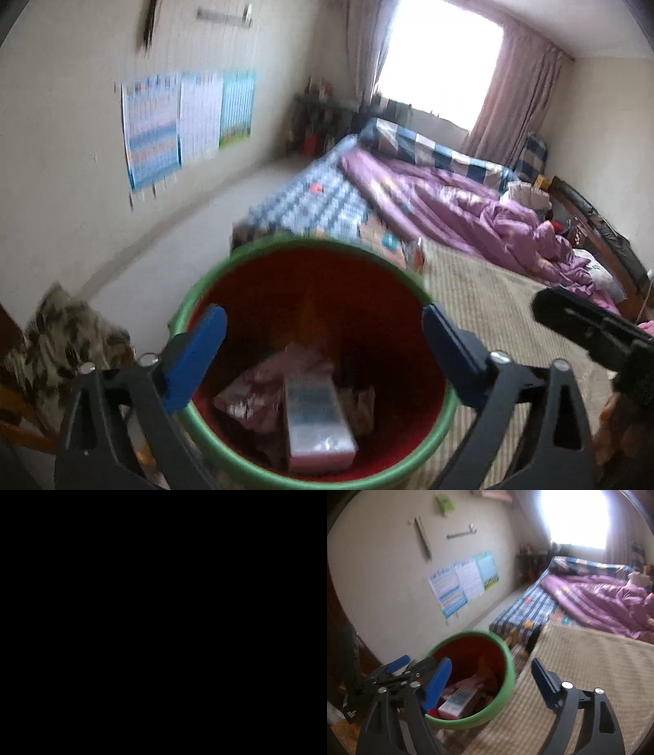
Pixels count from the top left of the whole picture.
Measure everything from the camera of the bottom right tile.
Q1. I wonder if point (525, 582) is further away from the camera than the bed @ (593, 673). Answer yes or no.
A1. yes

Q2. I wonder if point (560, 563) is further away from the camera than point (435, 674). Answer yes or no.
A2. yes

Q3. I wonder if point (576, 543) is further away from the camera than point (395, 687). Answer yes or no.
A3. yes

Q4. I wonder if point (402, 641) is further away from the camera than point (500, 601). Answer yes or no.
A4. no

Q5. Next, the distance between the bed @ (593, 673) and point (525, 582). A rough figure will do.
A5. about 2769 millimetres

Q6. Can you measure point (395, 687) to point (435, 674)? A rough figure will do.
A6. about 50 millimetres

